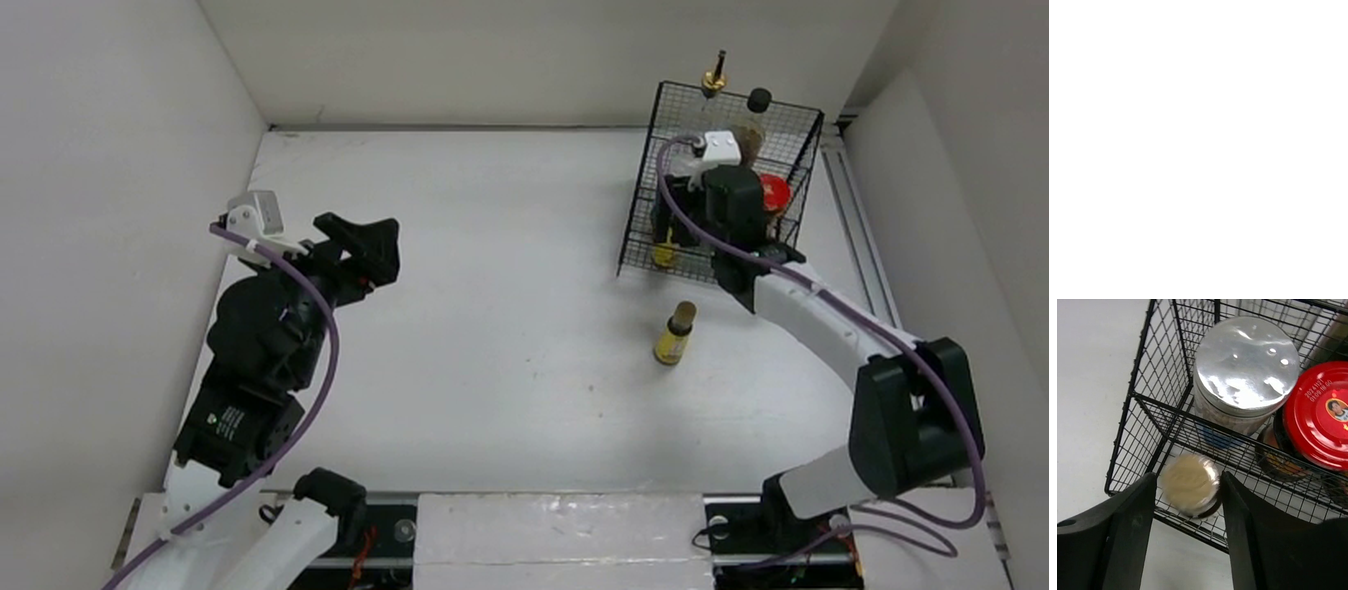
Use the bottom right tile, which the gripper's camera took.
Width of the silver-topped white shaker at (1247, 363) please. around 56 mm
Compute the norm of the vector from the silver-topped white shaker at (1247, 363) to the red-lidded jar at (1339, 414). around 60 mm
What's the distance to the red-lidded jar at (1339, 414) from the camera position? around 134 mm
